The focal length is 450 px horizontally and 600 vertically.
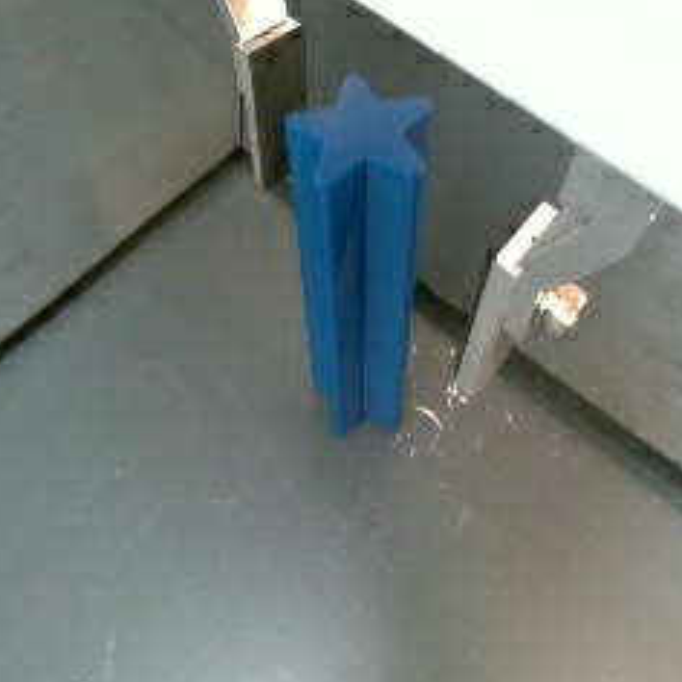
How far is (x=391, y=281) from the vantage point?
145 mm

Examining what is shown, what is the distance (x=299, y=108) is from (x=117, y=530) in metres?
0.14

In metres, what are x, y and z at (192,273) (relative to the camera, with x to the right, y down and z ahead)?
(-0.082, -0.028, 0.248)

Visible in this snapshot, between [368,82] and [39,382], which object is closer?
[39,382]

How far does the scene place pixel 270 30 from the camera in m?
0.12

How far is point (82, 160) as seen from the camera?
0.24 meters

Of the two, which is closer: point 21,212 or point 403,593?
point 403,593

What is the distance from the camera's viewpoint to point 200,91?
0.28 m

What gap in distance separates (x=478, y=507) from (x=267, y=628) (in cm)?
8.7

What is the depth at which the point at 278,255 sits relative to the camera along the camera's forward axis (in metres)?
0.25

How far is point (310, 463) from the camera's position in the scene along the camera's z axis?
0.625 feet

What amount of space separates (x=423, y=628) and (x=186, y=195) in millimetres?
227

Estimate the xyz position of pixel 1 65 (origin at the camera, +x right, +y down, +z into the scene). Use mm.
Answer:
(-167, -102, 221)

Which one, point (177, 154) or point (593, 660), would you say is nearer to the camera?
point (593, 660)

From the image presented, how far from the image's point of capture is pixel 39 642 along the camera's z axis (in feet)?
0.53

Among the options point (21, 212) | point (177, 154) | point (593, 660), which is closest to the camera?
point (593, 660)

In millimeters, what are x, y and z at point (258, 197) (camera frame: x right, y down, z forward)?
(-50, -65, 276)

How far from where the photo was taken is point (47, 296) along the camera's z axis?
231 mm

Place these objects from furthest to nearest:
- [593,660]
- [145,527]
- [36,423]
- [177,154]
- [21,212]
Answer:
[177,154]
[21,212]
[36,423]
[145,527]
[593,660]

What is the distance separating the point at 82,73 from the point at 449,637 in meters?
0.27

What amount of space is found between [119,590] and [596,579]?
176 mm

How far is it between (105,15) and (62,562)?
0.21 m

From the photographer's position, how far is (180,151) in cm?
26.9
